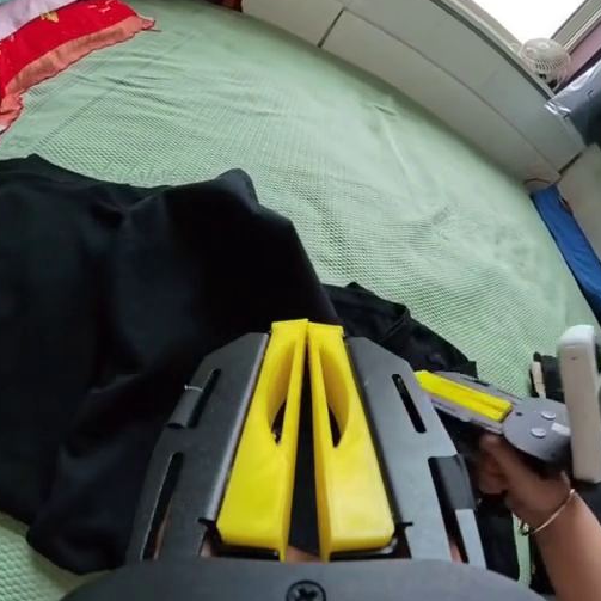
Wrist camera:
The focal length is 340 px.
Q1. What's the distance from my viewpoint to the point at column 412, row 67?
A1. 1223 millimeters

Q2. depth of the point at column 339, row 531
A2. 58 millimeters

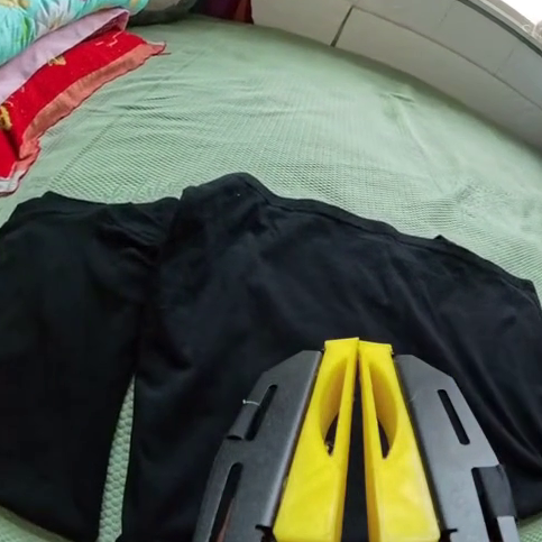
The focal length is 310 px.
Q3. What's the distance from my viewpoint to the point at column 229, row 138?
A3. 556 millimeters

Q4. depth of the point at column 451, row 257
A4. 451 millimeters

